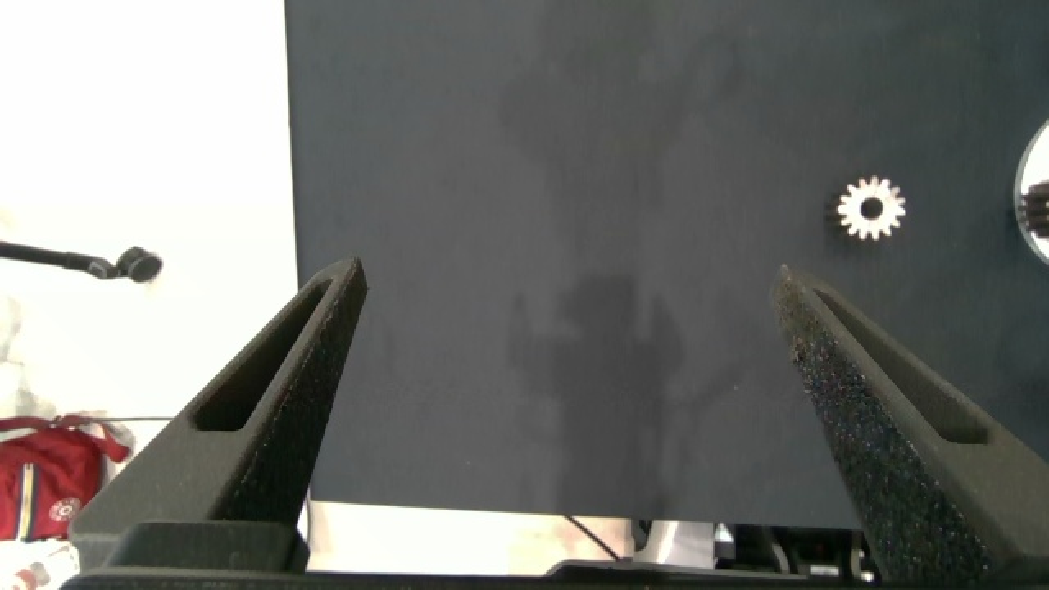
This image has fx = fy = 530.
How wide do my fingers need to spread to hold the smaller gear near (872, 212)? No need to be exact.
around 41 mm
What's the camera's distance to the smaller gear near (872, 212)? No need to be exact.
around 363 mm
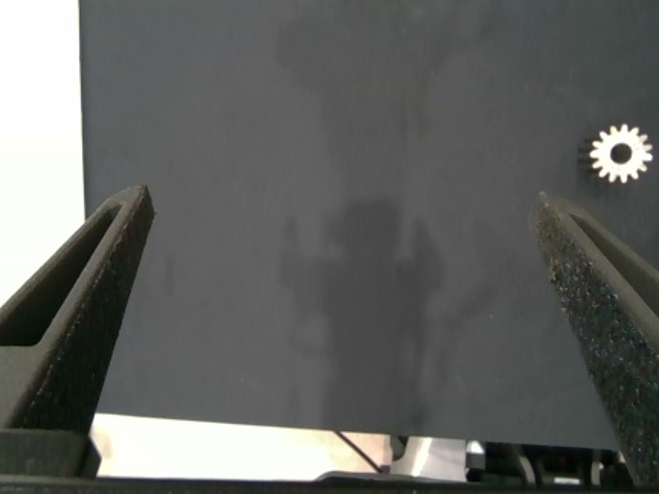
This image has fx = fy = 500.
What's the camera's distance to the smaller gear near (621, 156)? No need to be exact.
around 368 mm
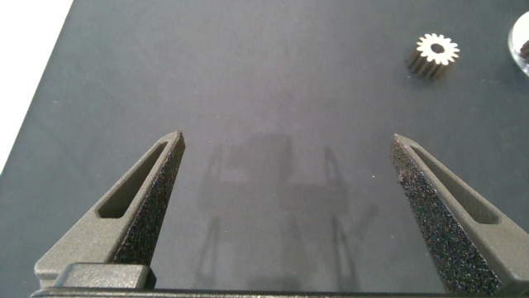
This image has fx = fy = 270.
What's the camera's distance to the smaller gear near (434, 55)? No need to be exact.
around 274 mm
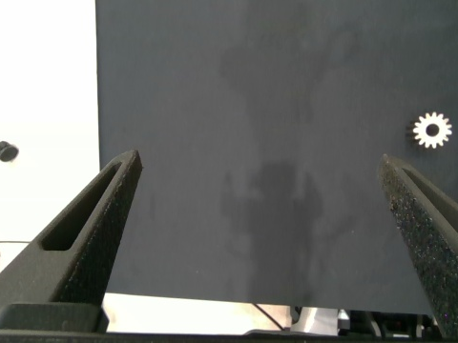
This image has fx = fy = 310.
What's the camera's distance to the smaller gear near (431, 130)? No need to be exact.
around 370 mm
